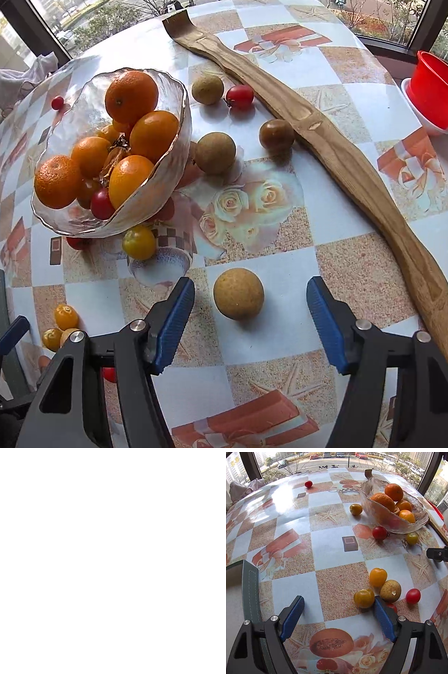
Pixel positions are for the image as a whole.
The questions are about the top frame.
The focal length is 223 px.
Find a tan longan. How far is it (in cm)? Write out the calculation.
Location: (238, 294)
Edges: (213, 296), (264, 292)
Apparent size = √((264 − 213)² + (296 − 292)²) = 51 px
Actual size ≈ 2.5 cm
Distance = focal length × actual size / apparent size = 223 × 2.5 / 51 = 10.9 cm
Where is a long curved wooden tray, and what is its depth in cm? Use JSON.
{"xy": [356, 181], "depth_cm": 12.1}
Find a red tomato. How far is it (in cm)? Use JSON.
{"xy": [102, 205], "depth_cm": 12.0}
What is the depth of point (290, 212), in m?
0.132
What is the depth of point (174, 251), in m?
0.132
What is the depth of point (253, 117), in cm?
14.9
